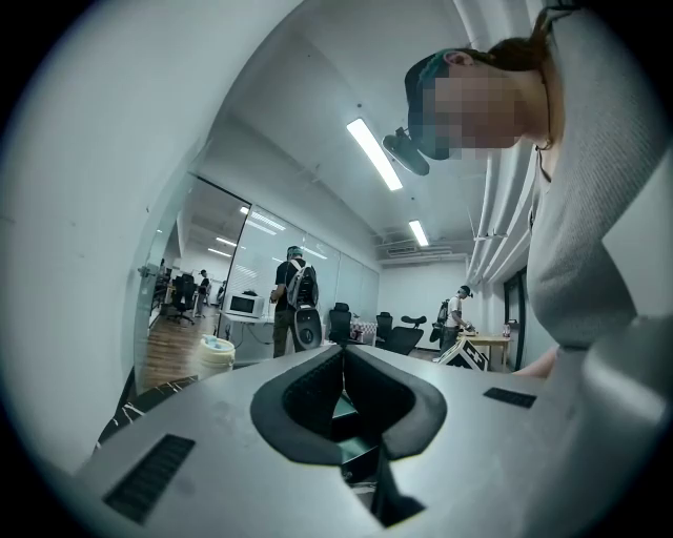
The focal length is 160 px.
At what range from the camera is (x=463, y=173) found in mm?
2016

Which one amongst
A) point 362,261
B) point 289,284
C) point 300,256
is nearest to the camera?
point 289,284

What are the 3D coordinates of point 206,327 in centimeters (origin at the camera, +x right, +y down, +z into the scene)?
(-327.7, 144.4, 312.1)

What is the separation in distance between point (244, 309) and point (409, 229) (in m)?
4.162

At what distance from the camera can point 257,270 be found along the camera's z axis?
7.109 ft

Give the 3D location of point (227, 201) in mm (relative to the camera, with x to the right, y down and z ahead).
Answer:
(-1713, -1036, 2035)

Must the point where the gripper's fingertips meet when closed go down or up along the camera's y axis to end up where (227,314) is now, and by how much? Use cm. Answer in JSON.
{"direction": "down", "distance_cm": 45.4}

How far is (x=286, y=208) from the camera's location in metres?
2.578

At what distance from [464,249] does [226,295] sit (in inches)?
208.54

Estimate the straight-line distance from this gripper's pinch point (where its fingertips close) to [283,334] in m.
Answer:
1.724

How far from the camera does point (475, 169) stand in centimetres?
183.9

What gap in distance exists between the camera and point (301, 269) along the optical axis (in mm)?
1622

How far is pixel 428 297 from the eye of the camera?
13.333 ft

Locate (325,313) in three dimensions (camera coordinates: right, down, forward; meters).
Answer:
(-0.293, 0.914, 3.160)

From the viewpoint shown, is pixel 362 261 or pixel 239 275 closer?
pixel 239 275

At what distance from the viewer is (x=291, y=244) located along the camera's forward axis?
105.19 inches

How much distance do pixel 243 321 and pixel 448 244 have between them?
4857 mm

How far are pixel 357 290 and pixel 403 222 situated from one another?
6.964 feet

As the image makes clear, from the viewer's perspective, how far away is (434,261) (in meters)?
4.248

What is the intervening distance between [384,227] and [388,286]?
5.971 ft

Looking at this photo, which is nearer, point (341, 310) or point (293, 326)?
point (293, 326)

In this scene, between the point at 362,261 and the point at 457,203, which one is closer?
the point at 457,203

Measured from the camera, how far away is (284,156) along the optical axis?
2356 mm

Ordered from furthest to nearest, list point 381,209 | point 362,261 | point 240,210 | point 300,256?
point 362,261
point 381,209
point 240,210
point 300,256

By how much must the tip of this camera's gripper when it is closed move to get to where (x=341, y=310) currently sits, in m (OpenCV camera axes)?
(0.020, 0.819, 3.149)

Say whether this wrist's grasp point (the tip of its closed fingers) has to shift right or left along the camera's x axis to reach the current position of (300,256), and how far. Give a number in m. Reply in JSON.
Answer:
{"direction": "left", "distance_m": 0.469}

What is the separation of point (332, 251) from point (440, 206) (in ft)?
8.289
